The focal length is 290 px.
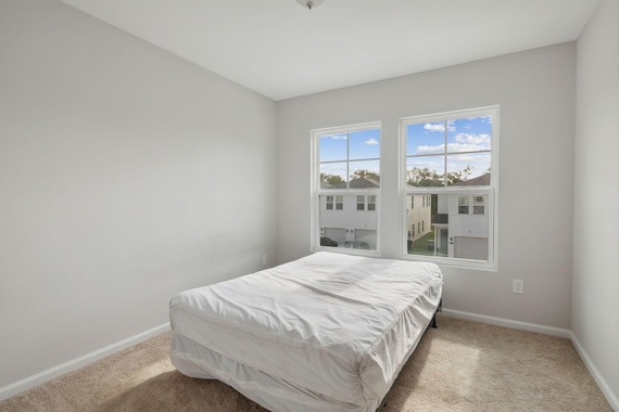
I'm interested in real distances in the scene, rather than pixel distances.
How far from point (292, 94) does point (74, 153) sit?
8.04 feet

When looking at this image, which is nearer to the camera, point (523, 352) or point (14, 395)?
point (14, 395)

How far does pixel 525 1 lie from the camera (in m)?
1.92

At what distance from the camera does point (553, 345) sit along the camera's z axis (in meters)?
2.28

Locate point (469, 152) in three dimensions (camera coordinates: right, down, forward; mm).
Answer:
(1620, -542, 2866)

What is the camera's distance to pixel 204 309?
1720 mm

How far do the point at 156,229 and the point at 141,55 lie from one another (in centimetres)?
149

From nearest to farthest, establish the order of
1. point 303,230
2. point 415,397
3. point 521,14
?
point 415,397 → point 521,14 → point 303,230

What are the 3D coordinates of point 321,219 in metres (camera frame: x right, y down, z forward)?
(0.17, 0.18, 3.83)

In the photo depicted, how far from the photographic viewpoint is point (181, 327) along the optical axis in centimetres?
182

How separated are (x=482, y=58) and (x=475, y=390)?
9.19ft

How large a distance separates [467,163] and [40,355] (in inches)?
148

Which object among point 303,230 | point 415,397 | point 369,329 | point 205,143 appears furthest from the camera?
point 303,230

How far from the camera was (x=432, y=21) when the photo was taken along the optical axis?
2.15 meters

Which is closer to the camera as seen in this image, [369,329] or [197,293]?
[369,329]

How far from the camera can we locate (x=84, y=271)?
7.13ft

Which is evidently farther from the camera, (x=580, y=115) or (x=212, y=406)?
(x=580, y=115)

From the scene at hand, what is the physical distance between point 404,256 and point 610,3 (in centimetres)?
246

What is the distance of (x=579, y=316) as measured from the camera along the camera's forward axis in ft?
7.22

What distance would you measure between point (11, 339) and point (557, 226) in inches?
161

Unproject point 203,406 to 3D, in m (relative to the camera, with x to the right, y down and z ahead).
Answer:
(-0.60, 1.14, 1.66)

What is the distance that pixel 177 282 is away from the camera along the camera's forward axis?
2815mm

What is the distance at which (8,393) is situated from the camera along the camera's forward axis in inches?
71.1
